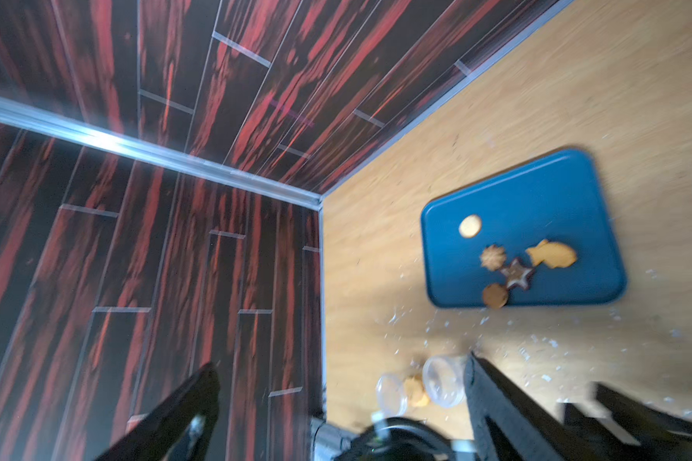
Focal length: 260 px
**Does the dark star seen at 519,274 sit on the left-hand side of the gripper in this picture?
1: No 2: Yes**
1

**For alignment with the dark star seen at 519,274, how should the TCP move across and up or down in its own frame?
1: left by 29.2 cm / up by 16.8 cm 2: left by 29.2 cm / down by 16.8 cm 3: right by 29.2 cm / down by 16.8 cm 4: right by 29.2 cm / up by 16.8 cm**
3

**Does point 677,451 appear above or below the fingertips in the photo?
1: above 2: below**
2

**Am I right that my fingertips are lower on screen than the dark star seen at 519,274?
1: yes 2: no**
1

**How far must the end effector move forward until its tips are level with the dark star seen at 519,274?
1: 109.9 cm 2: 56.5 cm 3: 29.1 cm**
3

